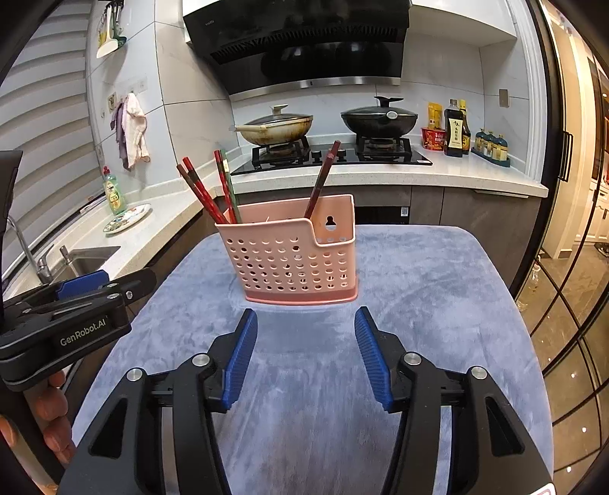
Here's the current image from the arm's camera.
Prompt: Of pixel (393, 366) and pixel (477, 330), which has the smaller depth?
Response: Pixel (393, 366).

Prompt: Of pixel (364, 288) and pixel (489, 345), which has the smaller depth?
Response: Pixel (489, 345).

Prompt: Of pixel (495, 355) and pixel (118, 203), which has the smaller depth?
Response: Pixel (495, 355).

Prompt: Tell me the distance from the viewpoint to pixel (354, 124).
Response: Approximately 0.808 meters.

Prompt: Between pixel (354, 124) and pixel (477, 330), how far is it?
Response: Approximately 0.832 meters.

